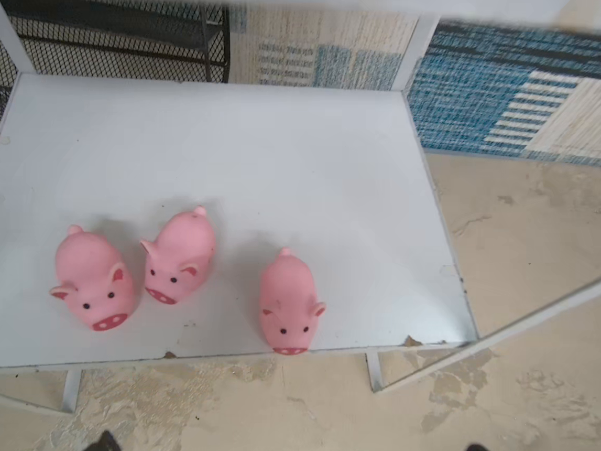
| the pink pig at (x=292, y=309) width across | 3.0 cm |
